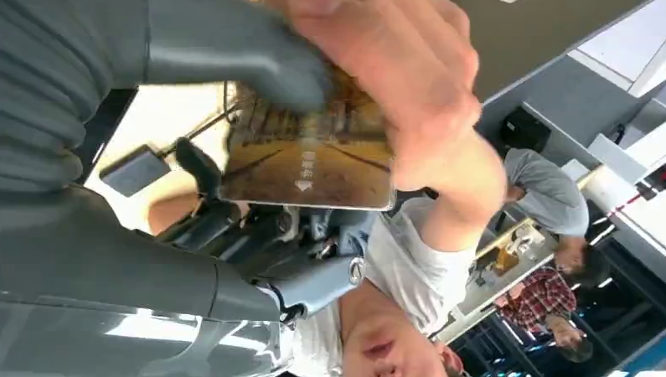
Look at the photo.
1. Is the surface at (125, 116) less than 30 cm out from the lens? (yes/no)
no
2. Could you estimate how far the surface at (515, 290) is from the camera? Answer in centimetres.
Roughly 288.5 cm.
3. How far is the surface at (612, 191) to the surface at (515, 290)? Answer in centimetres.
It's about 106.2 cm.
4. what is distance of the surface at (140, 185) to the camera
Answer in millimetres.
Approximately 478 mm.
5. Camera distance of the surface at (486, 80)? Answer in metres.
About 0.304 m.
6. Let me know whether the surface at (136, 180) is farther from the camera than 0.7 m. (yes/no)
no
